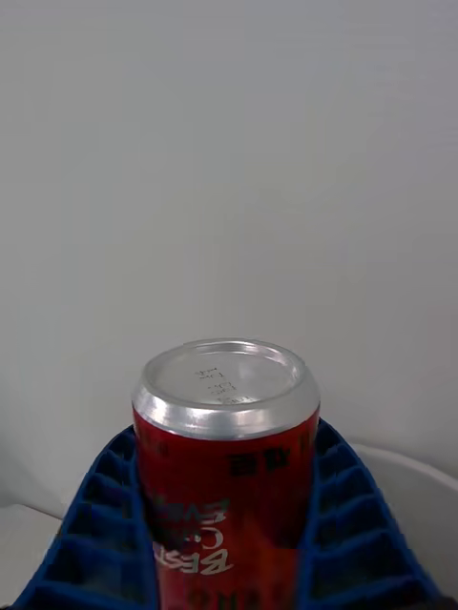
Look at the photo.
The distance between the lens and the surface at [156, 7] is 20.1 centimeters.
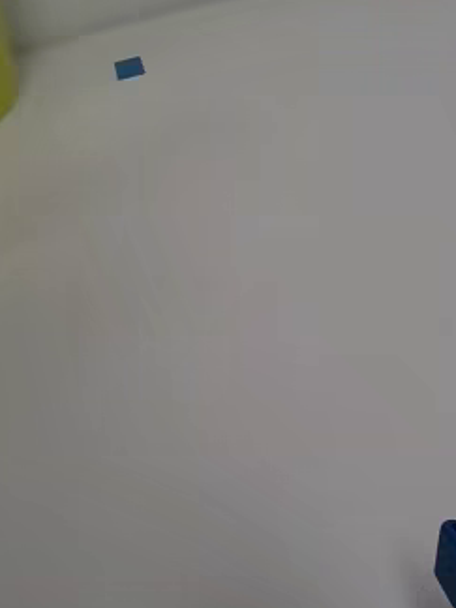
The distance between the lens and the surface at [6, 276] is 31.7 centimeters.
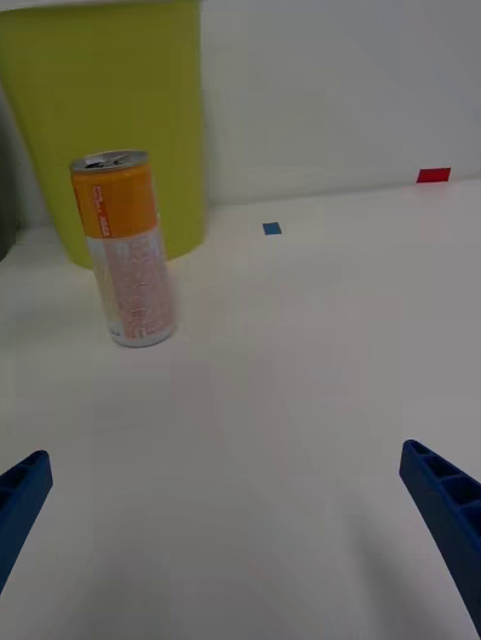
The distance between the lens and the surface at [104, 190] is 28.7 centimeters.
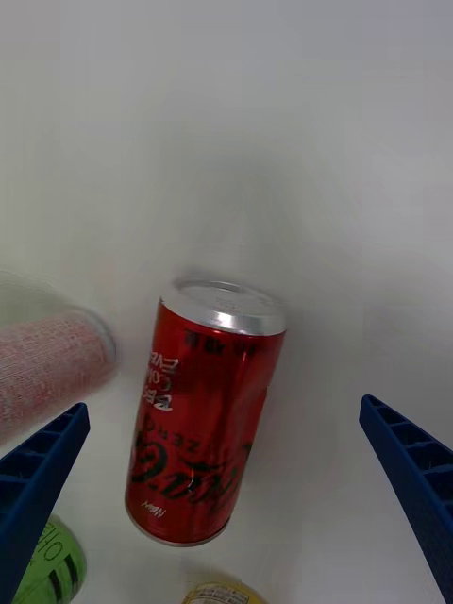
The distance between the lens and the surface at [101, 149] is 19.1 centimeters.
